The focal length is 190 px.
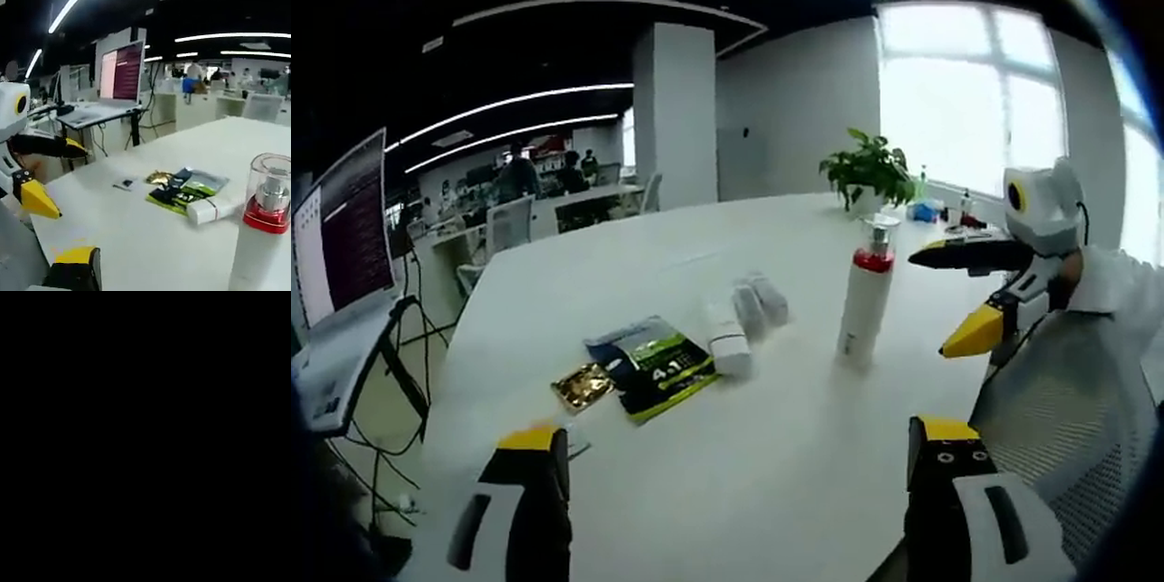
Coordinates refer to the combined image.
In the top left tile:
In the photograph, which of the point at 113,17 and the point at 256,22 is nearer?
the point at 113,17

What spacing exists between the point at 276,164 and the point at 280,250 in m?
0.19

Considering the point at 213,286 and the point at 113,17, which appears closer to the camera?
the point at 213,286

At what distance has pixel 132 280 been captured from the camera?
0.20 meters

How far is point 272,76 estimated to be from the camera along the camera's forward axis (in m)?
4.24

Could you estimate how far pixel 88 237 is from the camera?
0.29 m

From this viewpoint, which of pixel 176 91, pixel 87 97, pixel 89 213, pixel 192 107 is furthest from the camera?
pixel 87 97

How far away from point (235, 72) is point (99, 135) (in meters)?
4.46

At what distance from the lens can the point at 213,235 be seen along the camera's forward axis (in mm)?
256

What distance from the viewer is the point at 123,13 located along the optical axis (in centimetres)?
54.1

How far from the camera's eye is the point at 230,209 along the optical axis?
0.28 meters

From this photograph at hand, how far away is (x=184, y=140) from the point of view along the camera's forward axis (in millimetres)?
709

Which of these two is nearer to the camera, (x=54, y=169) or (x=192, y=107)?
(x=54, y=169)

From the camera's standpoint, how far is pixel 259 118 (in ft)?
5.50

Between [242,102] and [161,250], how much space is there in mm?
2683

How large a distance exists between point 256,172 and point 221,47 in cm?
574.9

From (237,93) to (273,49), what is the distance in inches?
130.88

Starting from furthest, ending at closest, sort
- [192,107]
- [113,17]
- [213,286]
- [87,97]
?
[87,97] > [192,107] > [113,17] > [213,286]

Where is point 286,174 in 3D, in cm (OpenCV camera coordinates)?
(9.1, 1.8, 9.8)

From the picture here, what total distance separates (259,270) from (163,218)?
0.21m

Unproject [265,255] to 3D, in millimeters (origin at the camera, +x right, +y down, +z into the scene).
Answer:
(88, 88, 110)

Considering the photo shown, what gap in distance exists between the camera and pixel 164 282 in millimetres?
194

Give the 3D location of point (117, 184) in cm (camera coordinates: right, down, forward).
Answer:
(-7.0, 8.9, 44.4)
